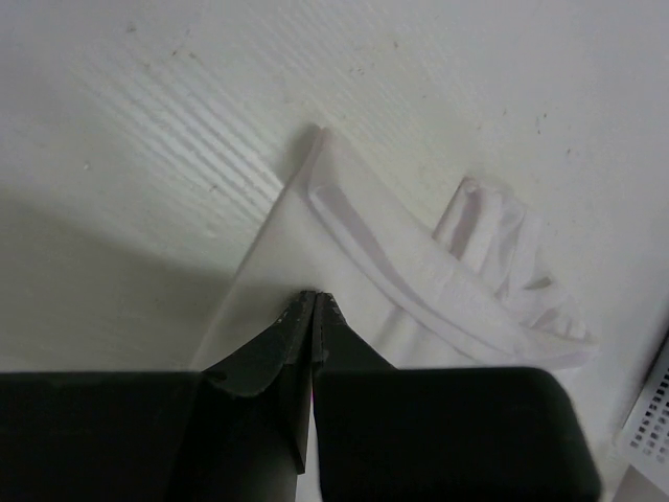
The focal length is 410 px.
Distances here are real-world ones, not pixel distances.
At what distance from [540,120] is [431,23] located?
0.098m

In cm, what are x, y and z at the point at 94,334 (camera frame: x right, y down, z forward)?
(-6.5, 2.1, 11.3)

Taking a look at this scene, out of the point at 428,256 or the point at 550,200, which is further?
the point at 550,200

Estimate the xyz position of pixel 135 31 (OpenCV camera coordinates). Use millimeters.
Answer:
(-47, -55, 99)

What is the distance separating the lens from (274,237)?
13.8 centimetres

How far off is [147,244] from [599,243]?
0.323 metres

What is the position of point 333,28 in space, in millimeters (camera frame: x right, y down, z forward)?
(2, -73, 130)

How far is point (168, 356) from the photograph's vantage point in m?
0.127

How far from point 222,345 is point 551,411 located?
120 millimetres

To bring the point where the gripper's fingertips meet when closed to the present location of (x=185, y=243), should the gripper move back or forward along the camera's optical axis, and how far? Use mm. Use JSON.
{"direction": "back", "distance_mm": 29}

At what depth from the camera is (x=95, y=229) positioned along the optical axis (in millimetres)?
106

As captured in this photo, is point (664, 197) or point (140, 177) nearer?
point (140, 177)

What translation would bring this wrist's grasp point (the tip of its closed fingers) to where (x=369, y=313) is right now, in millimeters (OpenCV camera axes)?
(23, 7, 24)

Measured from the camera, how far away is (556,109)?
0.725 feet

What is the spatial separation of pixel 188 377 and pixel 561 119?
0.840 ft

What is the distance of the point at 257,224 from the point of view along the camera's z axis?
13.3cm

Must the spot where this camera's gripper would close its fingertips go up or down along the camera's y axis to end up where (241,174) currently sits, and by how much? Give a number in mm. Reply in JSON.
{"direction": "up", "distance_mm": 42}

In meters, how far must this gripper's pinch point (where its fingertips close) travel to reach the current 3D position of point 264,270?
0.023

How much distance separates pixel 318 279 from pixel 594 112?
0.215 metres

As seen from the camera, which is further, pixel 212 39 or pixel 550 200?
pixel 550 200

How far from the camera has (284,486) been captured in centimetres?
7.8

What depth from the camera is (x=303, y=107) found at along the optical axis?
131mm

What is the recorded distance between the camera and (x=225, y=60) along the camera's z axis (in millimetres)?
113

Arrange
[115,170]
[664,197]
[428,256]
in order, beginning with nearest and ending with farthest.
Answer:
[115,170] < [428,256] < [664,197]

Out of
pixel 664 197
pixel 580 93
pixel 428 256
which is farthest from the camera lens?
pixel 664 197

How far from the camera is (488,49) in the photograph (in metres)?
0.175
